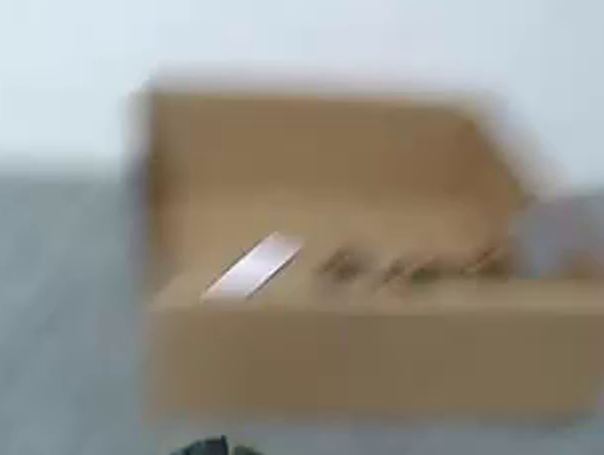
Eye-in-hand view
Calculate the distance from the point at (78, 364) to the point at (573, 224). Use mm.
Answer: about 225 mm
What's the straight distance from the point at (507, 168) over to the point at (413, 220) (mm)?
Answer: about 65 mm
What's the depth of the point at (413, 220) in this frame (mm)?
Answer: about 511 mm
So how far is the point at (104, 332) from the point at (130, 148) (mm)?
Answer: about 151 mm
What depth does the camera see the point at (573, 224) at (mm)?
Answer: about 406 mm
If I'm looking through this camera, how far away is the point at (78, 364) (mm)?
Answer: about 373 mm
